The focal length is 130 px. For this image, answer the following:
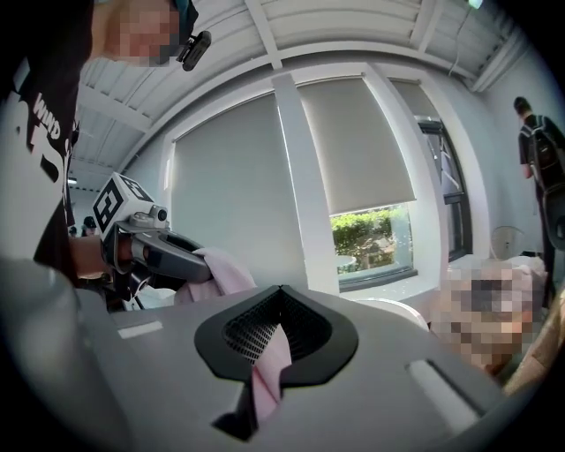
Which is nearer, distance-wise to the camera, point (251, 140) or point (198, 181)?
point (251, 140)

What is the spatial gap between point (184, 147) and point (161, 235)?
189.9 centimetres

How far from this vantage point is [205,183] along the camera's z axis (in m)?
1.23

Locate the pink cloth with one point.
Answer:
[270,371]

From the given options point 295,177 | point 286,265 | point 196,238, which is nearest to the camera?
point 295,177

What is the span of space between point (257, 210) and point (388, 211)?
46.33 inches

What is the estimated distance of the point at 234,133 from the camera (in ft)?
3.88

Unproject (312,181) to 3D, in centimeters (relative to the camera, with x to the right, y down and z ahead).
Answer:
(19.3, -26.7, 84.9)

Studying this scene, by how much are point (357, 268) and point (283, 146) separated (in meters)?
1.27

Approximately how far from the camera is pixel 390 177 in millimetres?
858

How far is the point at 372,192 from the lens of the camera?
894 mm

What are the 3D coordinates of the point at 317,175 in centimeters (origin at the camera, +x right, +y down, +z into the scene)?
(22.2, -30.9, 84.1)

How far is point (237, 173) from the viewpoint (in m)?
1.15

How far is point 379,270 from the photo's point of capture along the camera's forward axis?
1.04 metres

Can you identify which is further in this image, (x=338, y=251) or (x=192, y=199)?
(x=192, y=199)

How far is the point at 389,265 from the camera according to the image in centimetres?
101.5

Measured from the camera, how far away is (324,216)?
0.83 m

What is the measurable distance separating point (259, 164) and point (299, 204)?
55.8cm
